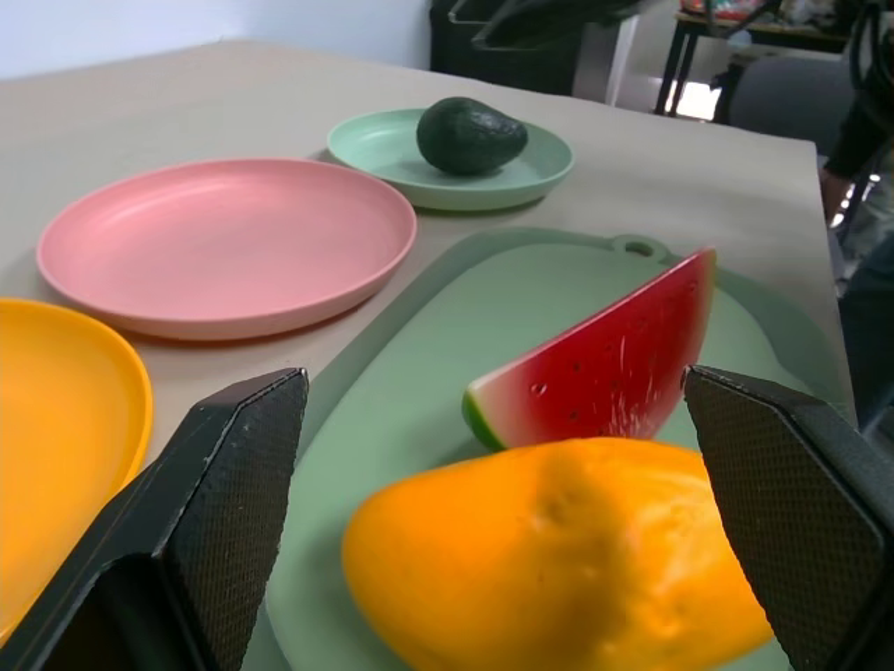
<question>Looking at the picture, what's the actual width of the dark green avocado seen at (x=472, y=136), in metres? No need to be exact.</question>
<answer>0.07 metres, roughly.</answer>
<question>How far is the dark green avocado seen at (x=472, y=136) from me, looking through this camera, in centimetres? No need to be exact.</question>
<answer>It's about 39 centimetres away.</answer>
